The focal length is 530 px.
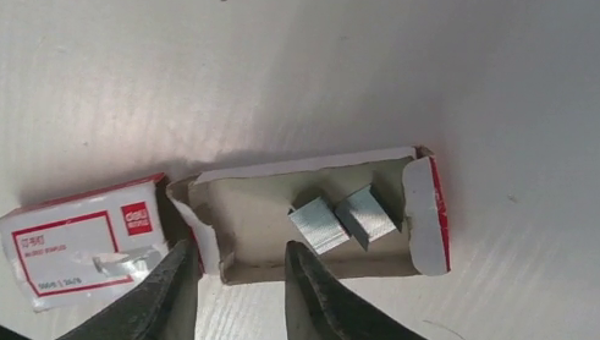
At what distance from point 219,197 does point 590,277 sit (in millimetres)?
112

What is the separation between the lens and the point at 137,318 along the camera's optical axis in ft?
0.281

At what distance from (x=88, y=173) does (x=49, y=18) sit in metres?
0.052

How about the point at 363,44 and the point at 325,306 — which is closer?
the point at 325,306

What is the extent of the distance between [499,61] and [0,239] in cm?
18.7

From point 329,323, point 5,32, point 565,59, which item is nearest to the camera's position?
point 329,323

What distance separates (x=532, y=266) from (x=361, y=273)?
0.162 ft

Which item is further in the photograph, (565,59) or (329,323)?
(565,59)

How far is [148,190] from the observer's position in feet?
0.525

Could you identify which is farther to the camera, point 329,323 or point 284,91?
point 284,91

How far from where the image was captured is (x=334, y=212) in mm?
159

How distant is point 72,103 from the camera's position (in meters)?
0.168

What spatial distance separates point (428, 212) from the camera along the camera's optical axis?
14.9 centimetres

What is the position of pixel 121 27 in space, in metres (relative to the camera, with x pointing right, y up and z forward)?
(-0.054, 0.043, 0.155)

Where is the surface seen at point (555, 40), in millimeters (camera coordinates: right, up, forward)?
(62, 32, 137)

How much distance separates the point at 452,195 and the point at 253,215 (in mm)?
60

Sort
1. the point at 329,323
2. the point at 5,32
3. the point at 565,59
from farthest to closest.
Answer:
the point at 5,32 → the point at 565,59 → the point at 329,323

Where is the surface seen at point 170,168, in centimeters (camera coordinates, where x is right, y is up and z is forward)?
(-4.3, 0.1, 17.0)

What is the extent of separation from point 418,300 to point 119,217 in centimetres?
10.0

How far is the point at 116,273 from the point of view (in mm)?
170

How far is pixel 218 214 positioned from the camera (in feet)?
0.555

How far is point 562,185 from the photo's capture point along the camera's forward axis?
5.89 inches

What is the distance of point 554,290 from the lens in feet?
0.530
